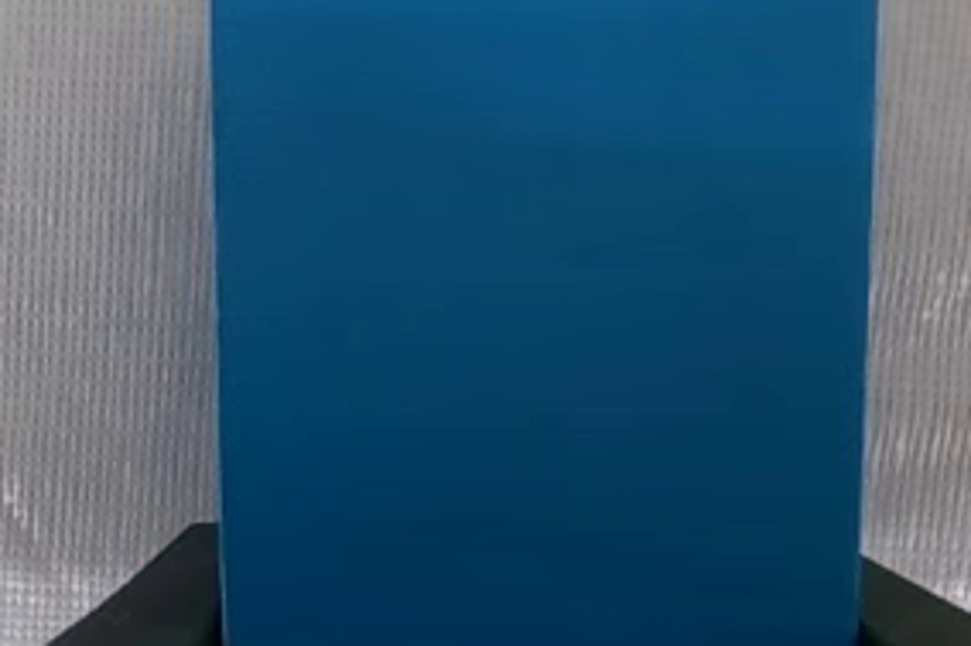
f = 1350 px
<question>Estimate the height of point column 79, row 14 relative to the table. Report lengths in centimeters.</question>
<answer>approx. 0.0 centimetres</answer>
